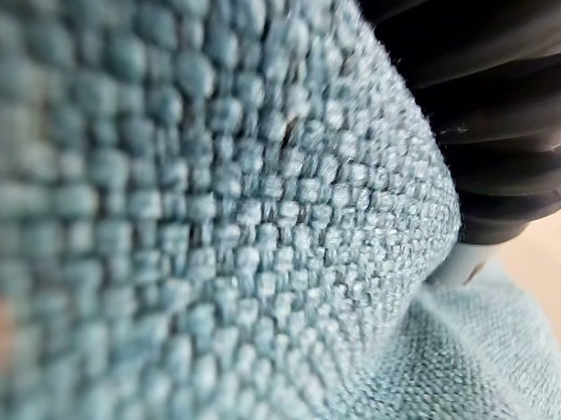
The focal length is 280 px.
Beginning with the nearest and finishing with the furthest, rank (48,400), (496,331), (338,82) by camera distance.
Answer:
(48,400) < (338,82) < (496,331)

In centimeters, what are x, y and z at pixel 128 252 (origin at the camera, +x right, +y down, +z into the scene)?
(-1.8, 0.5, 3.4)

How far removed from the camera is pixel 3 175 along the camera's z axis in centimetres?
3.1

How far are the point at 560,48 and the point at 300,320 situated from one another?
0.09 meters

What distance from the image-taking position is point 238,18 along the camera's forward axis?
0.121 ft

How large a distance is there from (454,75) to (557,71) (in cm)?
2.3

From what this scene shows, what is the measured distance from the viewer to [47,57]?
0.093 ft

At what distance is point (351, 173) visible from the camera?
0.05 metres

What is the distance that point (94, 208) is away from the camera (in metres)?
0.03

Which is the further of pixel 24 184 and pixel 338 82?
pixel 338 82

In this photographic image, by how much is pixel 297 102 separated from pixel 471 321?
95mm

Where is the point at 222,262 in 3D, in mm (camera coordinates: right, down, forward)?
(-8, 8, 41)

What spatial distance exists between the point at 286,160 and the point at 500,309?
0.347 feet

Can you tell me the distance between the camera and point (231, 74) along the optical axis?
1.52 inches

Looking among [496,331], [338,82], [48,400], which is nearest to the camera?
[48,400]

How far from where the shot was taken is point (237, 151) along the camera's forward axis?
0.135 ft

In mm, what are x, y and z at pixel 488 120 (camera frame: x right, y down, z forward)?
(50, -21, 69)

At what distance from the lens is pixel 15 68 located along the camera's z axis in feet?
0.09

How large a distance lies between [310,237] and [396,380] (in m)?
0.05

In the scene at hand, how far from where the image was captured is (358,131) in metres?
0.06

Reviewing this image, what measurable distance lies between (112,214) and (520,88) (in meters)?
0.08

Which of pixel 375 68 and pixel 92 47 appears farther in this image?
pixel 375 68
